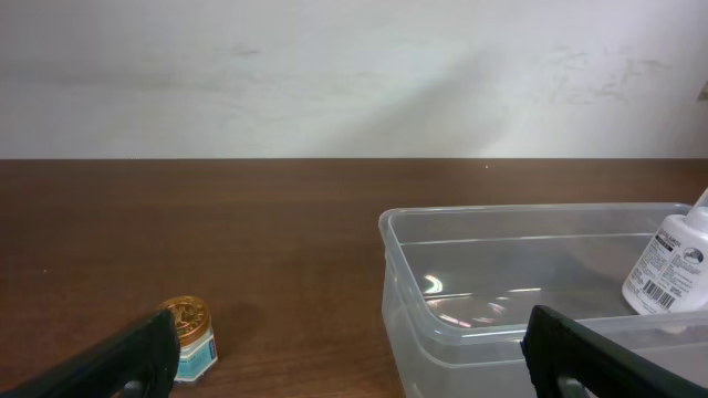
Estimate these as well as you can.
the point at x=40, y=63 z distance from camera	19.2 in
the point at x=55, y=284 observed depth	13.0 in
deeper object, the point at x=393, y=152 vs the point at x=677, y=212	the point at x=393, y=152
